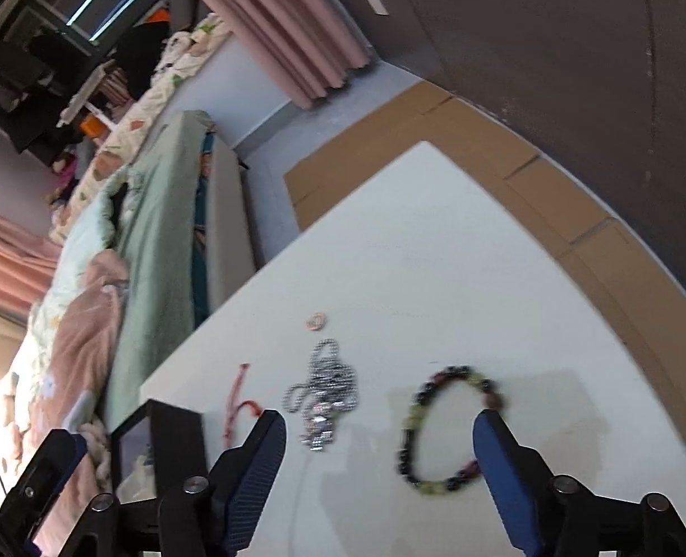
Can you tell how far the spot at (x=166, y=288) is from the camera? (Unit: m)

0.585 m

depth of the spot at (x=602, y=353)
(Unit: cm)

13.4 cm

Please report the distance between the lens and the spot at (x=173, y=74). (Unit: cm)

126.6 cm

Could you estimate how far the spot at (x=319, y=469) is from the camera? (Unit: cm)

19.9 cm

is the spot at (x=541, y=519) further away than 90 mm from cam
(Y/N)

N

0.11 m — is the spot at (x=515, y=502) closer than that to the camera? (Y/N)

Y

